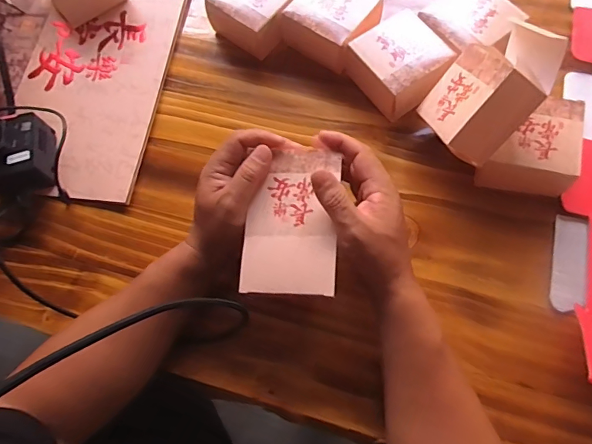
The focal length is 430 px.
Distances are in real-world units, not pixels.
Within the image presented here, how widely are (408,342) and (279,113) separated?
31.5 cm

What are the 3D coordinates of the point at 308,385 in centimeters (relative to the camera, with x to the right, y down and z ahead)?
(1.2, 15.9, 42.3)

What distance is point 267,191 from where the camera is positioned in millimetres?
394

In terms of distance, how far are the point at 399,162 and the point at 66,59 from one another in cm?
46.2

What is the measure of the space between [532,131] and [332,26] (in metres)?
0.243

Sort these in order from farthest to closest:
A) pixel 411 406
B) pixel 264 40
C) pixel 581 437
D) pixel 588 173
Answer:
pixel 264 40, pixel 588 173, pixel 581 437, pixel 411 406

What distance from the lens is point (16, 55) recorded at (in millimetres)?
600

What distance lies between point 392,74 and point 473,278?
0.764 ft

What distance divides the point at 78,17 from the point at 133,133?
0.671 feet

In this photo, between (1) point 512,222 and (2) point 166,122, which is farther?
(2) point 166,122

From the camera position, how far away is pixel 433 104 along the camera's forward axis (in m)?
0.453

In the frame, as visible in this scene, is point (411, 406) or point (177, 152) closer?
point (411, 406)

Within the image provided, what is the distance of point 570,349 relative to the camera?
1.335 ft

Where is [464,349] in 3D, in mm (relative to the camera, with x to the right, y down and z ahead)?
(166, 125, 427)

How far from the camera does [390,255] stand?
355mm

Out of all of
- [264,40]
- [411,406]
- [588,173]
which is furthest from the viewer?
[264,40]

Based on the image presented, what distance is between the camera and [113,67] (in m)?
0.577

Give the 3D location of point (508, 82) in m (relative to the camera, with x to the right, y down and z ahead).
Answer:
(0.187, -0.122, 0.381)

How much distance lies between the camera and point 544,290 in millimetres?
432

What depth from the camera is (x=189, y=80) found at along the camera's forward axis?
0.558m

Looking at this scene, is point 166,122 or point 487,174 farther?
point 166,122

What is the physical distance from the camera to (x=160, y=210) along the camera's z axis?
1.680 ft

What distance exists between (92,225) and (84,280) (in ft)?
0.208
